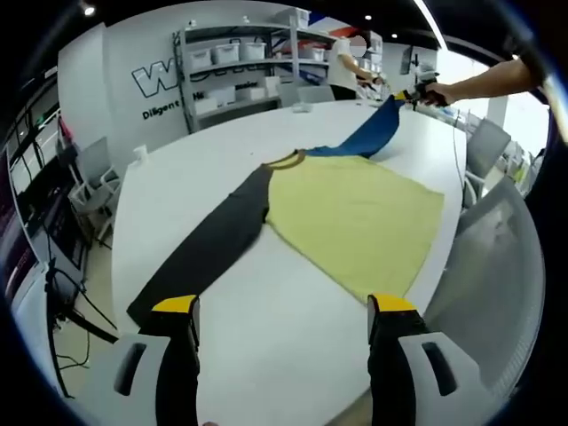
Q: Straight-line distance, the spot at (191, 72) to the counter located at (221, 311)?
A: Measured point to point, the spot at (191, 72) and the counter located at (221, 311) are 219.3 centimetres apart.
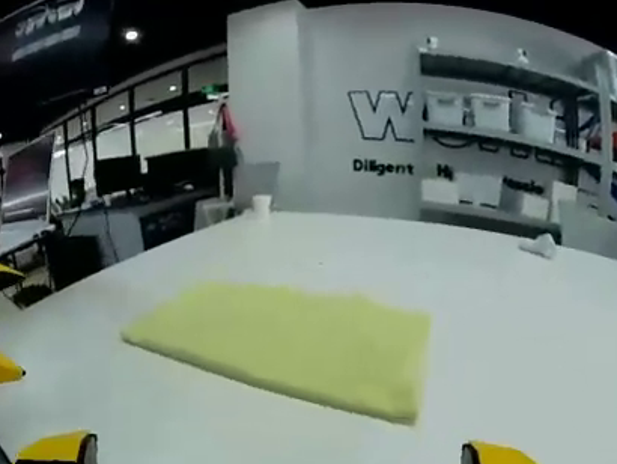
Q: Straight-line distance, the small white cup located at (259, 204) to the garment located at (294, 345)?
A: Measured point to point, the small white cup located at (259, 204) and the garment located at (294, 345) are 84.4 centimetres apart.
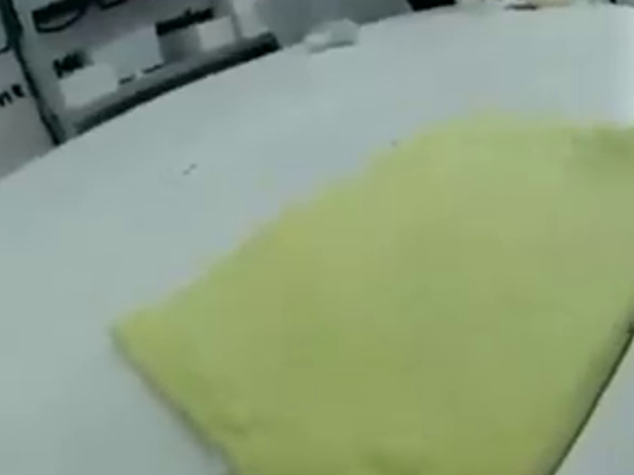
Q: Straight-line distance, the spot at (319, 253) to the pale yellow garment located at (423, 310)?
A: Measured point to point, the spot at (319, 253) and the pale yellow garment located at (423, 310) are 7.8 centimetres apart.
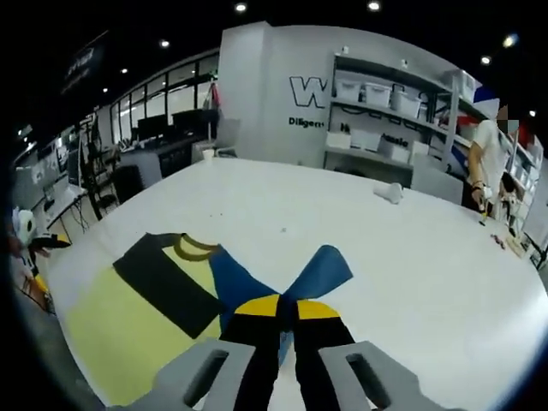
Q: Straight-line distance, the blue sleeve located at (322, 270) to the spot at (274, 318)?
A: Measured point to point, the blue sleeve located at (322, 270) and the spot at (274, 318) are 7.0 centimetres apart.
